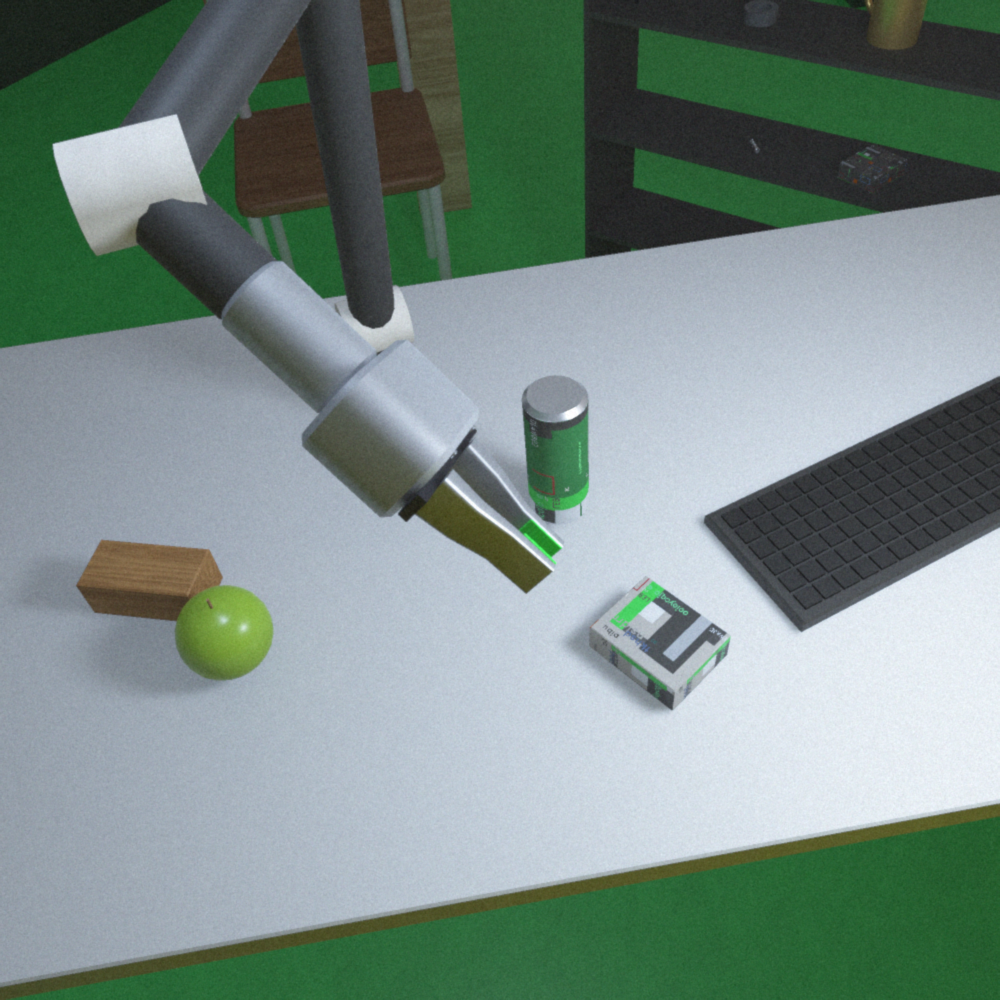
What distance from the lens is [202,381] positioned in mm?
1006

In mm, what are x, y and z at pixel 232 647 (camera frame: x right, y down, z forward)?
(-201, 111, 720)

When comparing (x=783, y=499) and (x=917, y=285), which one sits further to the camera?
(x=917, y=285)

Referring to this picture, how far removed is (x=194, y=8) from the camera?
12.504ft

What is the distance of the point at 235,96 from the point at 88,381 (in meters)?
0.631

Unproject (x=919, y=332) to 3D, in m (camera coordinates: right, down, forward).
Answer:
(0.427, -0.171, 0.975)

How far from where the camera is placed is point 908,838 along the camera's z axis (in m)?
1.480

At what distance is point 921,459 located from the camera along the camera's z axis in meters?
0.845

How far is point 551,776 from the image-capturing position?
0.691 m

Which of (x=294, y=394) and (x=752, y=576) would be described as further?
(x=294, y=394)

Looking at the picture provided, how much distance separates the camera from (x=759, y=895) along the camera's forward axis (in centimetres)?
144.0

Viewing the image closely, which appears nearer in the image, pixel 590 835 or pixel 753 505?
pixel 590 835

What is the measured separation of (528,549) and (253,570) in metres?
0.434

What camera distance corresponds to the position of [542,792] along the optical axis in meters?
0.683

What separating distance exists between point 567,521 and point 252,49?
47.1cm

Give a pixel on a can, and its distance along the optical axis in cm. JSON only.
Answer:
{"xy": [557, 448], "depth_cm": 76.7}

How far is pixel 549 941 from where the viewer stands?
4.656 ft

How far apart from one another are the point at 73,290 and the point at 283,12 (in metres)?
2.376
